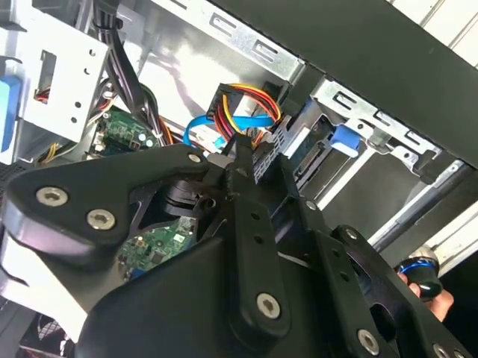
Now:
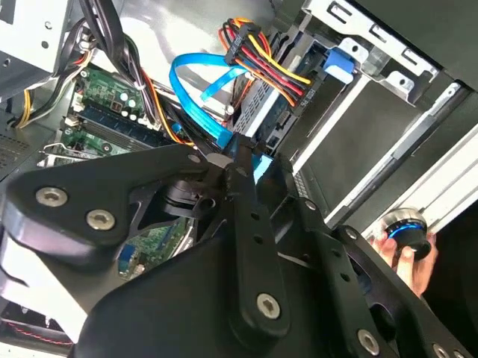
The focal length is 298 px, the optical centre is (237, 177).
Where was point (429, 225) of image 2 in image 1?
[441, 263]
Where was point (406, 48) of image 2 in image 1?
[409, 131]
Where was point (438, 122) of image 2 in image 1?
[442, 195]
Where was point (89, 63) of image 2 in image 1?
[112, 106]
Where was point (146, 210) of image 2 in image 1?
on the gripper
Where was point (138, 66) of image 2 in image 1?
[156, 116]
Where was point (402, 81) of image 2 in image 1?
[407, 155]
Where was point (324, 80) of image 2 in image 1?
[330, 152]
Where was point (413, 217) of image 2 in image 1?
[425, 255]
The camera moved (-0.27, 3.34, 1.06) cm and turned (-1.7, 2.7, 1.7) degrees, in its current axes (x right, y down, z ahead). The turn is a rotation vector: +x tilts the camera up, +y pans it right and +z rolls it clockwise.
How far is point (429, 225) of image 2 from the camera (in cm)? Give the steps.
In image 1: (441, 263)
Lens distortion: small
Without the rotation = (441, 263) rotated by (1.7, -2.7, -1.7) degrees = (422, 245)
Parallax in y = 245 − 225 = 20 px
Pixels from centre = 245 − 177 = 68 px
Depth = (focal length × move down − pixels from centre × move ahead) / parallax = (298 × 3.34 − 68 × 1.06) / 20 = (995.32 − 72.08) / 20 = 923.24 / 20 = 46.2 cm
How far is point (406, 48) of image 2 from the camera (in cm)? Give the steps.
In image 1: (409, 131)
Lens distortion: small
Without the rotation = (409, 131) rotated by (1.7, -2.7, -1.7) degrees = (390, 118)
Parallax in y = 118 − 48 = 70 px
Pixels from centre = 118 − 177 = -59 px
Depth = (focal length × move down − pixels from centre × move ahead) / parallax = (298 × 3.34 − (-59) × 1.06) / 70 = (995.32 − (-62.54)) / 70 = 1057.86 / 70 = 15.1 cm
